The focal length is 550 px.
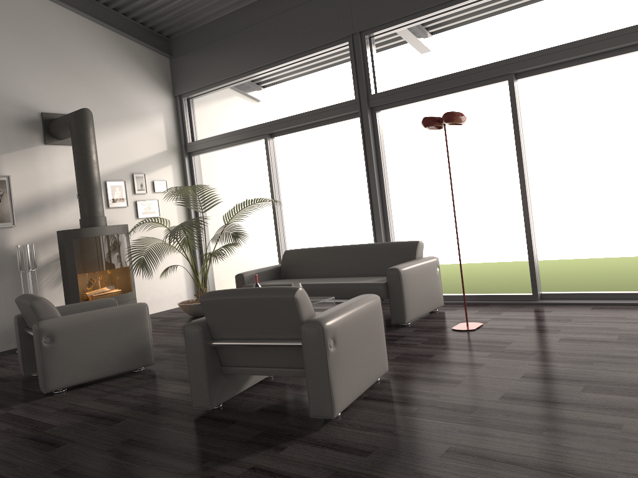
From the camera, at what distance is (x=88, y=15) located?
7086mm

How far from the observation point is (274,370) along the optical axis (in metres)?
3.13

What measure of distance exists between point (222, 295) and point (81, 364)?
1.71m

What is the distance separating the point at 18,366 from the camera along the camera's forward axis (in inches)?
203

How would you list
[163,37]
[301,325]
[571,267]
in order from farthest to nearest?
1. [163,37]
2. [571,267]
3. [301,325]

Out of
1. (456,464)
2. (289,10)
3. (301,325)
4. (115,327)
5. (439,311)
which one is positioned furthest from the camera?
(289,10)

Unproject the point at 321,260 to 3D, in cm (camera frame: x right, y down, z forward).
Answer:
(2, 48, 618)

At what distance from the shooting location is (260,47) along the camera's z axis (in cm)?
707

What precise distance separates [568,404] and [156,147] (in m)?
6.51

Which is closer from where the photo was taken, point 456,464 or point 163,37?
point 456,464

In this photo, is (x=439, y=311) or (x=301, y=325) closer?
(x=301, y=325)

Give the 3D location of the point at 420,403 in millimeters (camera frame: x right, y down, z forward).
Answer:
(554, 1008, 3000)

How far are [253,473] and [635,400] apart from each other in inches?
73.5

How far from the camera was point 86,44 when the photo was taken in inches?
281

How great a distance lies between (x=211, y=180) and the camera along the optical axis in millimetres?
8616

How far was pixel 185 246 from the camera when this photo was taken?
25.8 ft

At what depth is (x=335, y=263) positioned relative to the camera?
19.8 ft

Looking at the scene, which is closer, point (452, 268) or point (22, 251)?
point (22, 251)

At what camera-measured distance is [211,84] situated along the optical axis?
7725 mm

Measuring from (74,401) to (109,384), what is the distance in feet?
1.11

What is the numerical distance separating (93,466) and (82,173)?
4317mm

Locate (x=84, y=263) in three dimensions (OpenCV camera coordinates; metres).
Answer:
(-2.60, 0.51, 6.12)

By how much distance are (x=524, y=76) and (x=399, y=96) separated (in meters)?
1.30
